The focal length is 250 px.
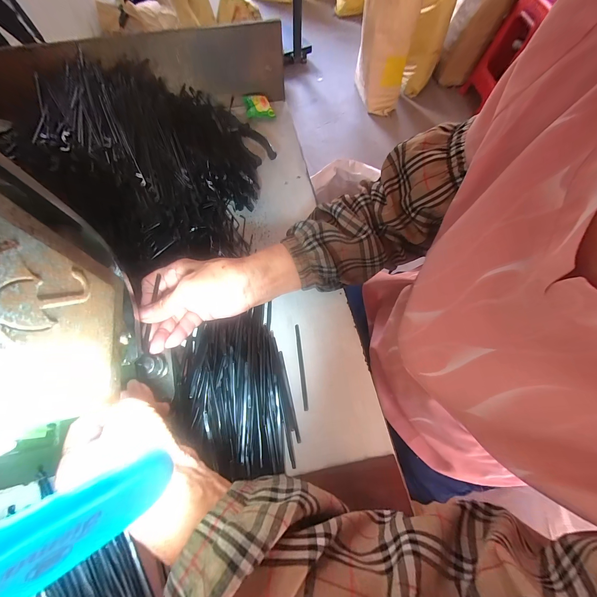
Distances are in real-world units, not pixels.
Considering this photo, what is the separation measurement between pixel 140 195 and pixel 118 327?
224 mm

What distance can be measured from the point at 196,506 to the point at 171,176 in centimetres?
37.6

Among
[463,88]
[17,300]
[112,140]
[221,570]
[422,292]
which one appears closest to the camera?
[17,300]

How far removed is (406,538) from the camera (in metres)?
0.16

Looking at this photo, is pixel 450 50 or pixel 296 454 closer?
pixel 296 454

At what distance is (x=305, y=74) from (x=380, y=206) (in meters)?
2.33

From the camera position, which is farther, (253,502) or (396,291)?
(396,291)

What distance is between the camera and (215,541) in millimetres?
134

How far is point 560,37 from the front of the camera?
6.21 inches

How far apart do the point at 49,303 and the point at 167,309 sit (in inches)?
5.65

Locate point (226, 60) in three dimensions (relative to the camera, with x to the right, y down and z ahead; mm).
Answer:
(-126, -419, 445)

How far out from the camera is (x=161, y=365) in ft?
0.85

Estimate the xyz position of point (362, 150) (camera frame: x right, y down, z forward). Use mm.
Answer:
(434, -999, 1710)

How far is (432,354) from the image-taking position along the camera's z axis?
0.26m

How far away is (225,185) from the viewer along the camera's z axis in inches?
15.11

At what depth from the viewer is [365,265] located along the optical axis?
0.31 meters

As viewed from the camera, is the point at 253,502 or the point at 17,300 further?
the point at 253,502

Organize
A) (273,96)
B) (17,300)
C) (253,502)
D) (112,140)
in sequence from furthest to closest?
(273,96)
(112,140)
(253,502)
(17,300)

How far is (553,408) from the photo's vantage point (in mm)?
159

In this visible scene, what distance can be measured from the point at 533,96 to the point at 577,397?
0.20m

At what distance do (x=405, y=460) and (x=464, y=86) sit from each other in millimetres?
2410

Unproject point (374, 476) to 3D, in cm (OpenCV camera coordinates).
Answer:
(7.7, 18.2, 25.8)

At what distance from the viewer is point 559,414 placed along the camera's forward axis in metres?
0.16
